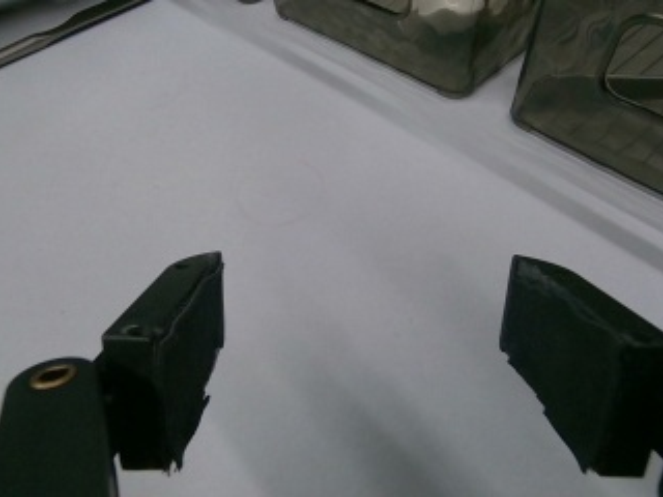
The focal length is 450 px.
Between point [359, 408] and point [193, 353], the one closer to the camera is point [193, 353].
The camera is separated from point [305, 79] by 9.8 inches.
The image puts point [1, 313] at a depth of 7.0 inches.
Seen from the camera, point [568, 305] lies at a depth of 3.1 inches.
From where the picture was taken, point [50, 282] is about 7.2 inches away.
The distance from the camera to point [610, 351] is 2.7 inches.
